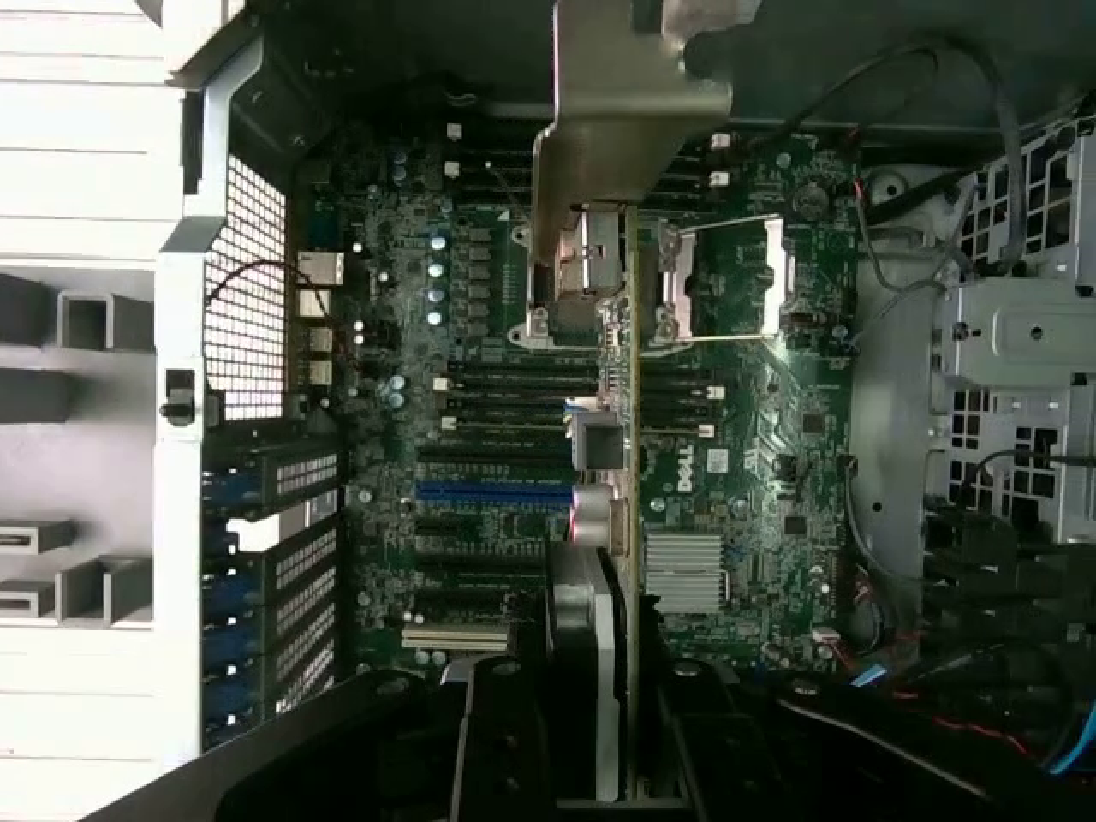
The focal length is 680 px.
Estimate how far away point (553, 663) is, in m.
0.12
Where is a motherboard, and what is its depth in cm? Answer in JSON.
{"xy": [458, 410], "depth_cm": 37.3}
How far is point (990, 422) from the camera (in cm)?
35.6
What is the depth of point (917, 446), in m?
0.40
